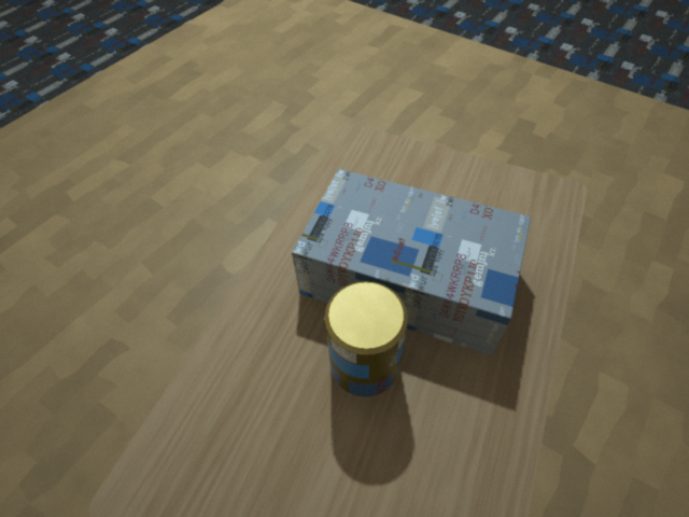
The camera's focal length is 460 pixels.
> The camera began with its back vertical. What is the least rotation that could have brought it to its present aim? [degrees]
54
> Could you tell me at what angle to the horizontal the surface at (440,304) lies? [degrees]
90
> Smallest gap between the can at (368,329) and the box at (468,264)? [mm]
20
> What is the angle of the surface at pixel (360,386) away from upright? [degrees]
0
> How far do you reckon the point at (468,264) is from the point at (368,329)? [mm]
138
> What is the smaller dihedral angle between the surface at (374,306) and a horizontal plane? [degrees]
0
